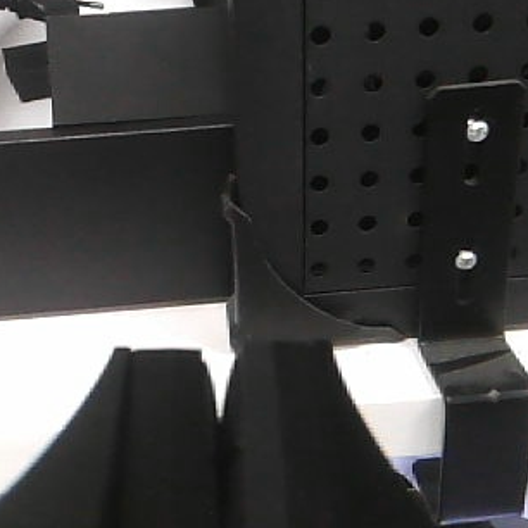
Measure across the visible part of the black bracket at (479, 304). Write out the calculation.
True size ~ 14.5 cm
Edges: (474, 521), (485, 82)
Size in pixels = sqrt((485 - 474)**2 + (521 - 82)**2) = 439 px
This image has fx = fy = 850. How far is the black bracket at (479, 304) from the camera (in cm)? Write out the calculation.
Depth = focal length * true size / size in pixels = 850 * 14.5 / 439 = 28.1 cm
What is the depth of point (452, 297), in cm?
28.4
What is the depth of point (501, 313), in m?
0.288
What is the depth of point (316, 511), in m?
0.080
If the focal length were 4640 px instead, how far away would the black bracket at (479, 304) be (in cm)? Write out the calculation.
Depth = focal length * true size / size in pixels = 4640 * 14.5 / 439 = 153.3 cm
